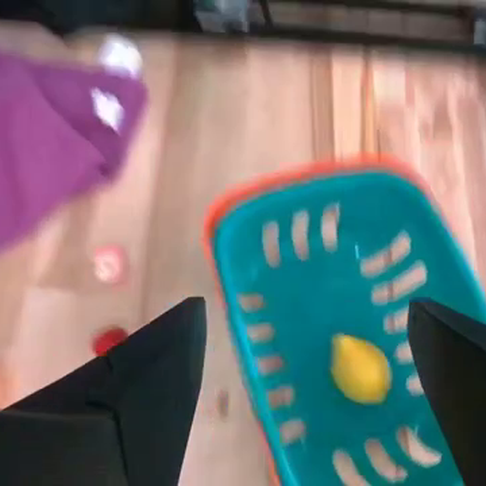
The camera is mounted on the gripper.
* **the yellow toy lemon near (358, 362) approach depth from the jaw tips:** 20.6 cm
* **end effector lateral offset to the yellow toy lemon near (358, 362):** right: 5.5 cm
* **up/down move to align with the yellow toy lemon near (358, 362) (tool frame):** down: 16.4 cm
